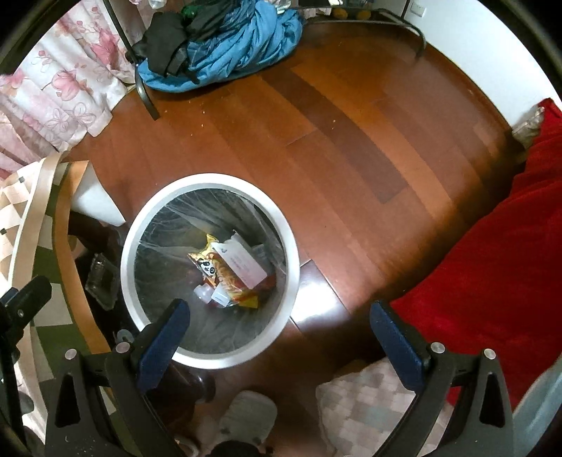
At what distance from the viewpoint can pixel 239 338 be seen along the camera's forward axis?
27.5cm

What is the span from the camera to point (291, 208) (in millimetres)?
530

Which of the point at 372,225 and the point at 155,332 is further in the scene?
the point at 372,225

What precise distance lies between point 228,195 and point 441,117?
88.4cm

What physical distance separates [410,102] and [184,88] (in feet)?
2.664

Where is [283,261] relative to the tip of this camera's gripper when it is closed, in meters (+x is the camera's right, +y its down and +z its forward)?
(0.004, -0.009, 0.133)

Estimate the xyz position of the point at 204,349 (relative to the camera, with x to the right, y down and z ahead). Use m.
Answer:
(-0.101, 0.148, 0.252)

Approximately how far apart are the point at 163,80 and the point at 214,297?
0.695 metres

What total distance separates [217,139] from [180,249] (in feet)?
1.232

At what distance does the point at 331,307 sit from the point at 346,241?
0.164 meters

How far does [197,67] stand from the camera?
1.556 ft

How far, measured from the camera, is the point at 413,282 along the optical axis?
486mm

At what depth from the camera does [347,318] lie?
0.479 meters

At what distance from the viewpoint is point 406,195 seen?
526mm

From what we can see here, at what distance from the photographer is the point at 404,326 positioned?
0.252 ft

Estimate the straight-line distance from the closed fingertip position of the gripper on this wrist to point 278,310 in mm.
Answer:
114

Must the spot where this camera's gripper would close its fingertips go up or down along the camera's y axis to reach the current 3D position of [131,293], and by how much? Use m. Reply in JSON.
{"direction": "down", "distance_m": 0.039}

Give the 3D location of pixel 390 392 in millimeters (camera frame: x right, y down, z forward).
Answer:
(134, 185, 186)

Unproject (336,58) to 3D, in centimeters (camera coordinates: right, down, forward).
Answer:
(23.6, -74.4, 63.8)

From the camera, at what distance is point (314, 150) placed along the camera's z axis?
21.90 inches

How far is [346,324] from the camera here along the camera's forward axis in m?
0.477

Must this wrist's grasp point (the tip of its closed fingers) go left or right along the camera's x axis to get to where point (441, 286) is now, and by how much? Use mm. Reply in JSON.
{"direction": "right", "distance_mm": 306}

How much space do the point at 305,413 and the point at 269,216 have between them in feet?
1.736

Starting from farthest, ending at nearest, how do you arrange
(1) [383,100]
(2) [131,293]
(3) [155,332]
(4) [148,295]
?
(1) [383,100]
(4) [148,295]
(2) [131,293]
(3) [155,332]

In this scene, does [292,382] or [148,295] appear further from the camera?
[292,382]

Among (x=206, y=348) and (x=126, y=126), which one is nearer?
(x=206, y=348)

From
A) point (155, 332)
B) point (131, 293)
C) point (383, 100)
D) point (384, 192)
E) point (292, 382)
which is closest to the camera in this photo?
point (155, 332)
